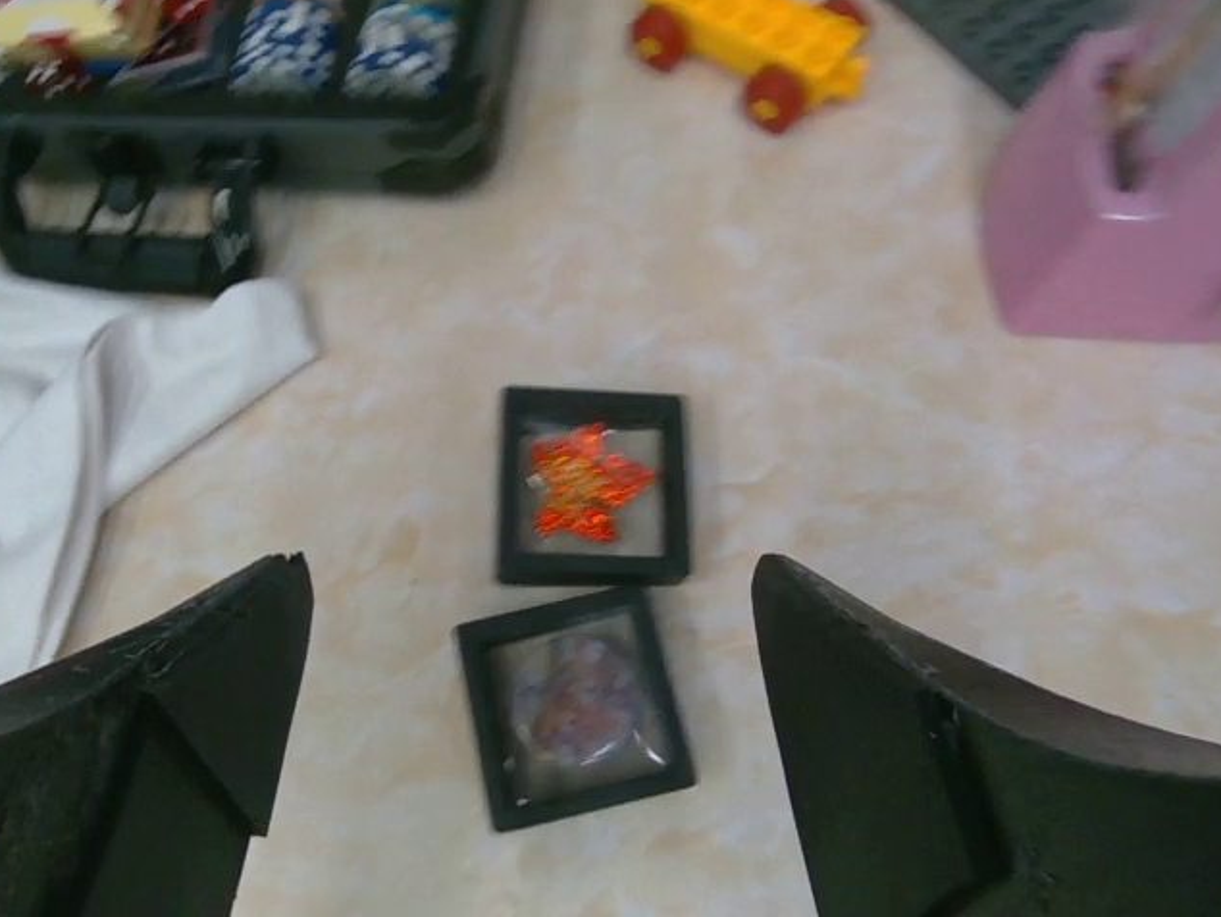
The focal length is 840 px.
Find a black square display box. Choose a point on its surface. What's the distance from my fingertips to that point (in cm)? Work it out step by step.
Where the fingertips would meet: pixel (525, 575), depth ~ 14.9 cm
Black square display box: pixel (605, 617), depth ~ 30.0 cm
Forward = object depth - fingertip depth = 30.0 - 14.9 = 15.1 cm
Right of the fingertips ~ 2.5 cm
Down from the fingertips ~ 3.6 cm
Straight-line distance = sqrt(forward**2 + right**2 + down**2) = sqrt(15.1**2 + 2.5**2 + 3.6**2) = 15.7 cm
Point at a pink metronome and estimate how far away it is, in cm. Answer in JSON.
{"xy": [1173, 195], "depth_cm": 25.5}
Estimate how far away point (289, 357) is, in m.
0.359
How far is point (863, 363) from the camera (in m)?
0.329
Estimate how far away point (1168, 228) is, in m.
0.265
